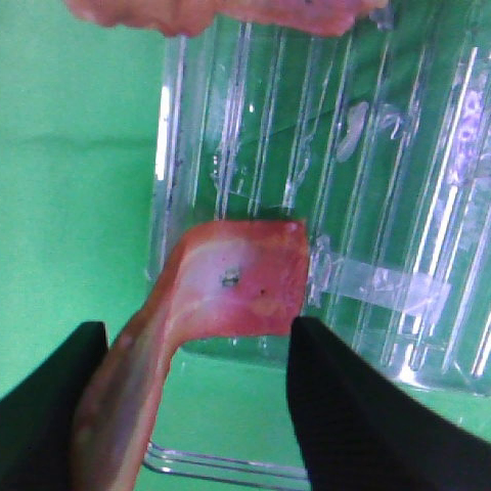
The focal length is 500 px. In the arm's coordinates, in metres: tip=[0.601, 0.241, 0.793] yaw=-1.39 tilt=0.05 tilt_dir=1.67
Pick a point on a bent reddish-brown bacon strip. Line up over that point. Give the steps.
Bent reddish-brown bacon strip: pixel (228, 287)
Spot straight below the gripper: (200, 266)
Error right in the image: about 0.009 m
Error up in the image: about -0.010 m
Image right, in the arm's axes = (cos(yaw), sin(yaw)) = (cos(-1.39), sin(-1.39)) = (0.180, -0.984)
Image up, in the arm's axes = (-sin(yaw), cos(yaw)) = (0.984, 0.180)
Move = error right * image right + error up * image up = 0.009 * (0.180, -0.984) + (-0.010) * (0.984, 0.180) = (-0.008, -0.011) m
New position = tip + move = (0.601, 0.241) + (-0.008, -0.011) = (0.593, 0.230) m
Length of the move = sqrt((-0.008)^2 + (-0.011)^2) = 0.014 m
Lined up before moving (within 0.02 m)? 0.014 < 0.02, so yes
